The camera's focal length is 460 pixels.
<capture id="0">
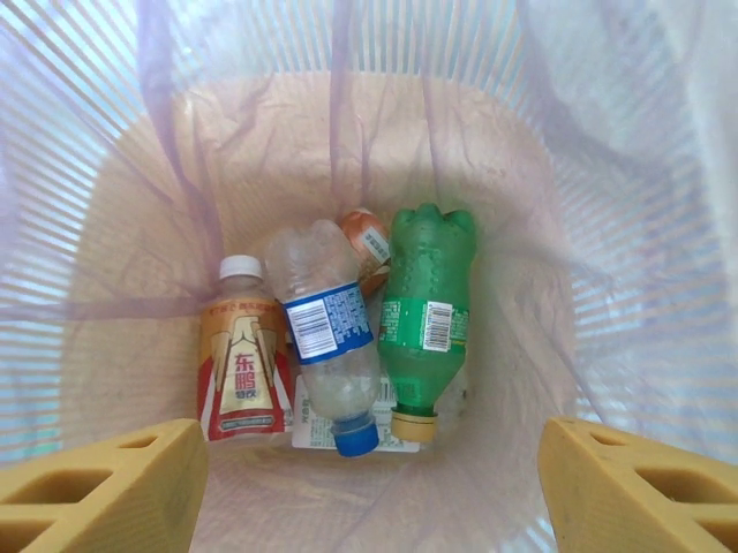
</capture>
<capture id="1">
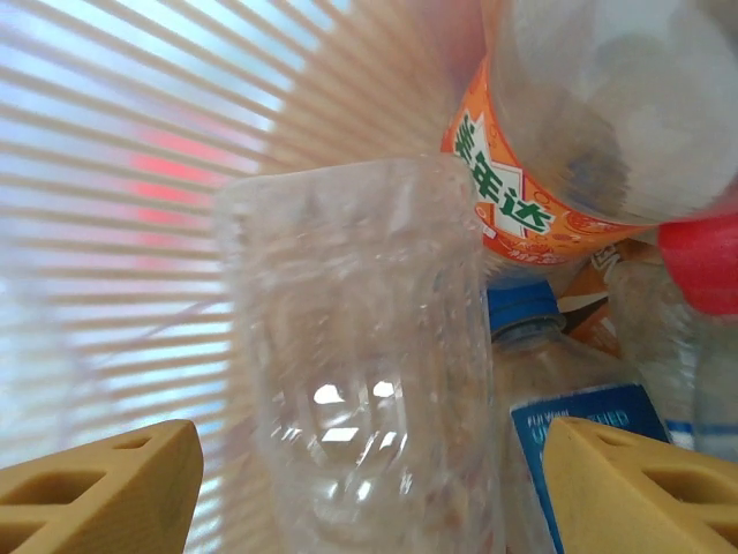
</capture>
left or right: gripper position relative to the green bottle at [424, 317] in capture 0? Left
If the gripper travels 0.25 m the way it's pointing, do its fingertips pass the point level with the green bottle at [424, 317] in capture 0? Yep
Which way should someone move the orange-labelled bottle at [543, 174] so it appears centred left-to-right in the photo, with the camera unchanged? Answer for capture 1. Left
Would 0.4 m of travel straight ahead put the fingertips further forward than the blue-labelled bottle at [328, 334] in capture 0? Yep
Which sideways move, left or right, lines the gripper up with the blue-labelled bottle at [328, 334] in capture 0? Left
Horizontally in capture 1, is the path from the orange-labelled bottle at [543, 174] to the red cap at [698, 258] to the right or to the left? Right
